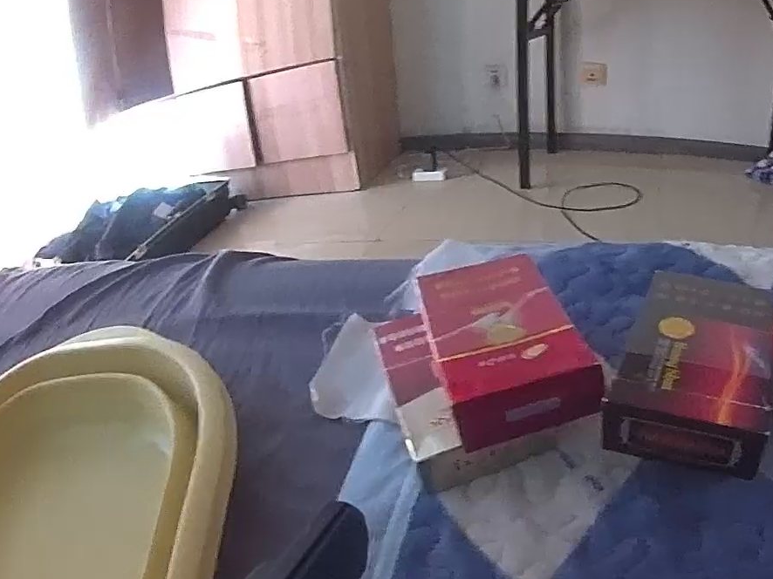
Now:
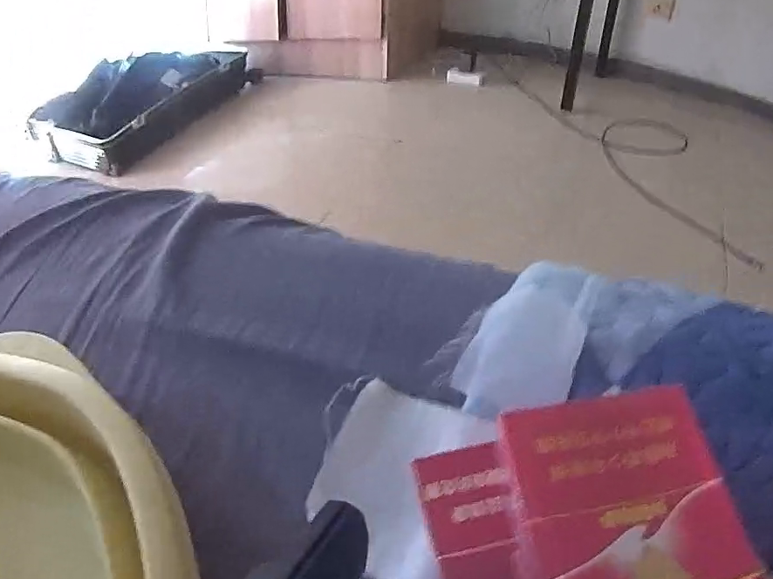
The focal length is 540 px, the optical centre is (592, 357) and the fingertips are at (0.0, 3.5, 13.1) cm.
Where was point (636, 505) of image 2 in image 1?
[492, 304]
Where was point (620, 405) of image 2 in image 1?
[486, 266]
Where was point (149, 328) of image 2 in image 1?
[199, 321]
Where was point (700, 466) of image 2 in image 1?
[534, 284]
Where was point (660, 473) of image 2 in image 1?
[510, 290]
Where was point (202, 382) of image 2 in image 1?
[237, 344]
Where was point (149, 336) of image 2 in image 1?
[199, 326]
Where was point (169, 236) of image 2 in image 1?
[205, 274]
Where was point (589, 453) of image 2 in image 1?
[465, 286]
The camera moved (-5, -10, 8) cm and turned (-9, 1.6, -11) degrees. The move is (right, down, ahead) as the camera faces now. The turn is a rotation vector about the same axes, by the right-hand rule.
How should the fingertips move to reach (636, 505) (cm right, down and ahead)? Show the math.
Same point in image 1: (492, 304)
Lens distortion: small
Without the rotation = (492, 304) rotated by (9, -1.6, 11) degrees = (494, 196)
Shift in y = 196 - 505 = -309 px
Pixels from centre = 196 - 357 = -161 px
Depth = (focal length * move down - pixels from centre * move ahead) / shift = (540 * (-10) - (-161) * 8) / (-309) = (-5400 - (-1288)) / (-309) = -4112 / (-309) = 13.3 cm
Right of the camera: about 1.1 cm
Down from the camera: about 3.8 cm
Offset = (right, down, depth) - fingertips = (1.1, 3.8, 13.3) - (0.0, 3.5, 13.1) = (1.1, 0.3, 0.2) cm
Between the fingers? yes
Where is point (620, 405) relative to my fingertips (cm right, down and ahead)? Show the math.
Same point in image 1: (486, 266)
Lens distortion: small
Without the rotation = (486, 266) rotated by (9, -1.6, 11) degrees = (494, 154)
Shift in y = 154 - 405 = -251 px
Pixels from centre = 154 - 357 = -203 px
Depth = (focal length * move down - pixels from centre * move ahead) / shift = (540 * (-10) - (-203) * 8) / (-251) = (-5400 - (-1624)) / (-251) = -3776 / (-251) = 15.0 cm
Right of the camera = (x - centre x) * depth / focal length = (620 - 592) * 15.0 / 540 = 0.8 cm
Down from the camera = (y - centre y) * depth / focal length = (405 - 357) * 15.0 / 540 = 1.3 cm
Offset = (right, down, depth) - fingertips = (0.8, 1.3, 15.0) - (0.0, 3.5, 13.1) = (0.8, -2.2, 1.9) cm
Between the fingers? no
